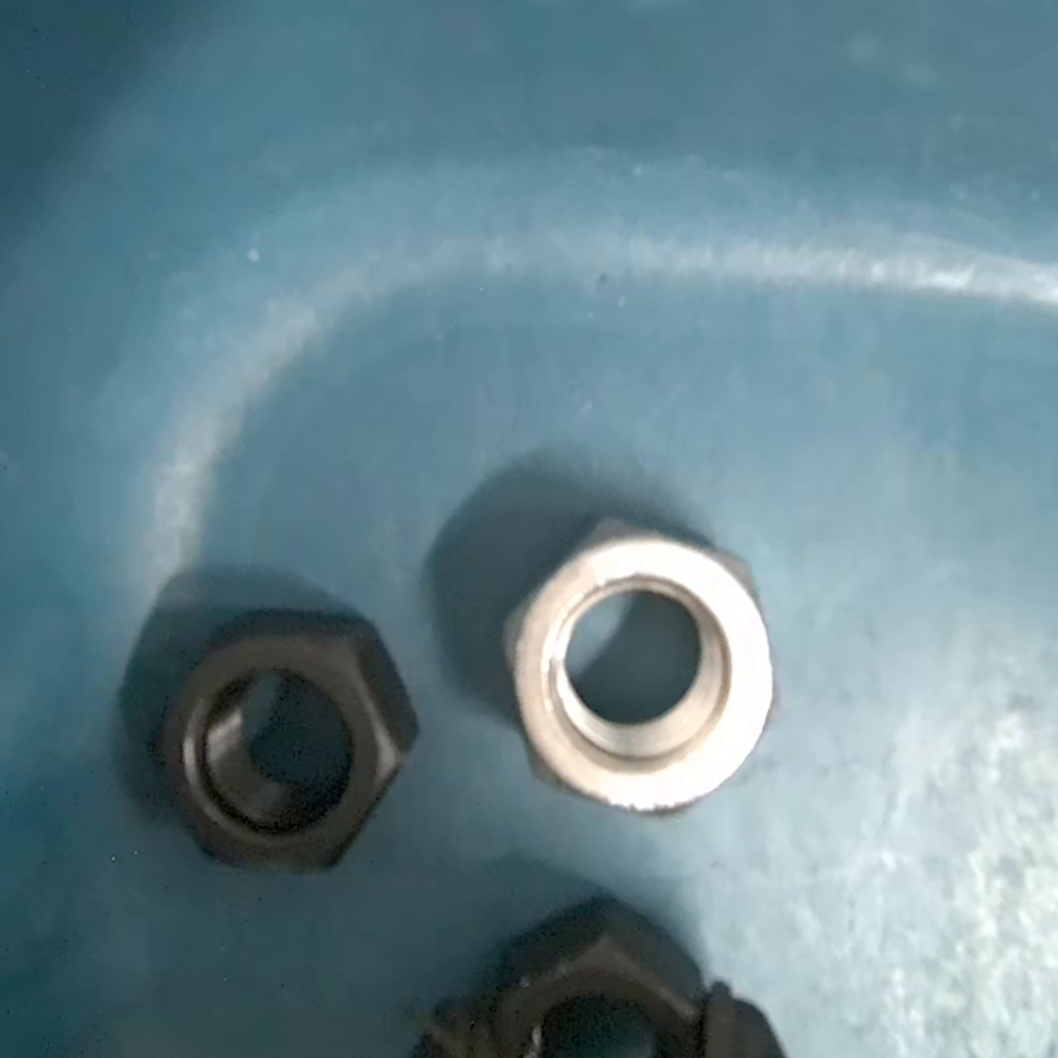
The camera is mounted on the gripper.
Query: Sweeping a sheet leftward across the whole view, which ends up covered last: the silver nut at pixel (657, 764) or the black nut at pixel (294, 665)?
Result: The black nut
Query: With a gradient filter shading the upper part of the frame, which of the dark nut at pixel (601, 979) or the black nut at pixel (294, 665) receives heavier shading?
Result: The black nut
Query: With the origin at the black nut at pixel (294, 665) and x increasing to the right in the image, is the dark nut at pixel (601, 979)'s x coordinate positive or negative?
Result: Positive
